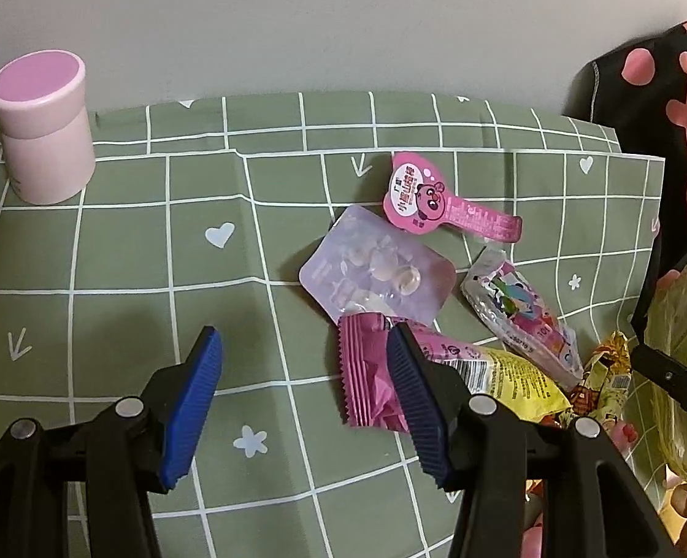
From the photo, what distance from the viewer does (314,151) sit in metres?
0.224

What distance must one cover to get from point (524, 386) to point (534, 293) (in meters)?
0.092

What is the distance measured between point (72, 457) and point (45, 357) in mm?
90

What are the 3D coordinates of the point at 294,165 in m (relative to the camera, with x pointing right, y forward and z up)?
(-0.029, 0.220, 0.069)

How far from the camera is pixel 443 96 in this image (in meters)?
0.240

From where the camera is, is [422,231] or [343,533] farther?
[422,231]

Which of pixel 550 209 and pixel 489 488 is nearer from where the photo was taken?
pixel 489 488

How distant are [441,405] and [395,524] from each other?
10.7 cm

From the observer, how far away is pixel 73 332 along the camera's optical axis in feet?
0.431

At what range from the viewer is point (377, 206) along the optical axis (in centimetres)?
23.2

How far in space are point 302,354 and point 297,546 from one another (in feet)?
0.293

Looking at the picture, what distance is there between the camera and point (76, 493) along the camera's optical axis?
0.332ft

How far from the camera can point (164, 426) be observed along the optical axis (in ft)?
0.234

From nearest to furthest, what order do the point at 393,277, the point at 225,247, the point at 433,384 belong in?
the point at 433,384, the point at 225,247, the point at 393,277

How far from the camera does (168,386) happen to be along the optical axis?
0.085m

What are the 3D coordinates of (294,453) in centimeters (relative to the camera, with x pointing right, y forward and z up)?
(-1.9, 14.8, -7.5)

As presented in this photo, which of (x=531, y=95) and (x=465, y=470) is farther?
(x=531, y=95)

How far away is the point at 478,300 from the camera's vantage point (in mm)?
231

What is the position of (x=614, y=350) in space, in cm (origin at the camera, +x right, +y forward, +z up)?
(20.7, 22.9, -5.9)

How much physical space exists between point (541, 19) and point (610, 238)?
0.613ft

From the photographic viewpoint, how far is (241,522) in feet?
0.410

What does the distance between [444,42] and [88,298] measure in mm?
257

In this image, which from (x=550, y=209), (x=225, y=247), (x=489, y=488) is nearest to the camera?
(x=489, y=488)
